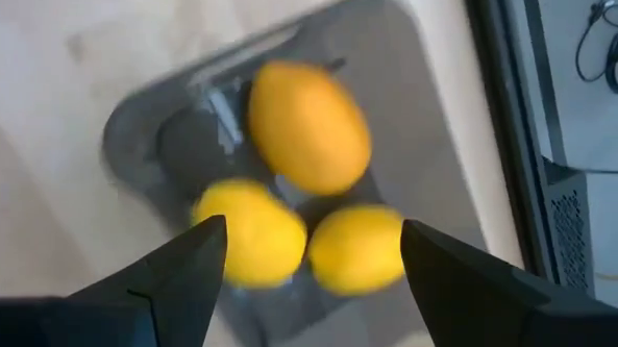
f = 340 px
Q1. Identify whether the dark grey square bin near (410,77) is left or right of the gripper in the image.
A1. The dark grey square bin near (410,77) lies to the gripper's right.

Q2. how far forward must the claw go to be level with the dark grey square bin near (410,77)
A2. The forward offset of the dark grey square bin near (410,77) from the gripper's fingertips along the gripper's axis is 5.4 inches.

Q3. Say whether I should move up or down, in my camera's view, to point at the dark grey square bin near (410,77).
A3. To line up on the dark grey square bin near (410,77), the camera view shows the gripper should go up.

